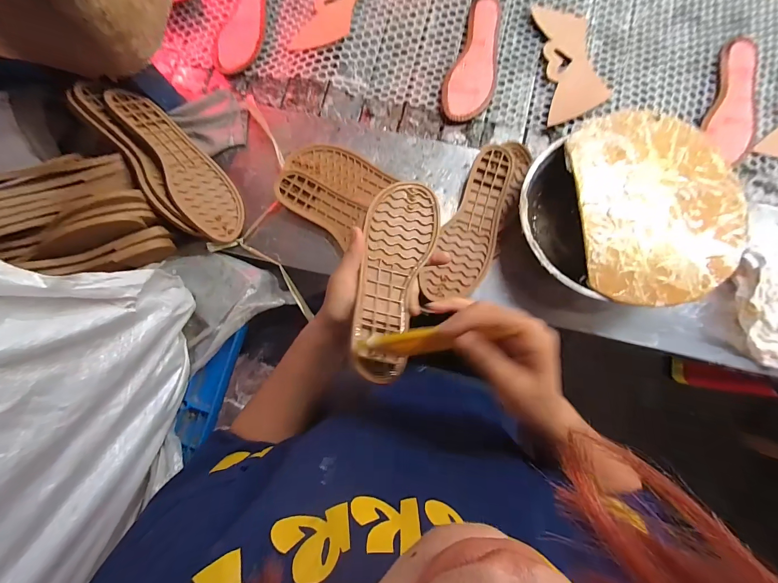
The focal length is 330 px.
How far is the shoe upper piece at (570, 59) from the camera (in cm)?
52.5
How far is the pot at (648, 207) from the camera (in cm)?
43.9
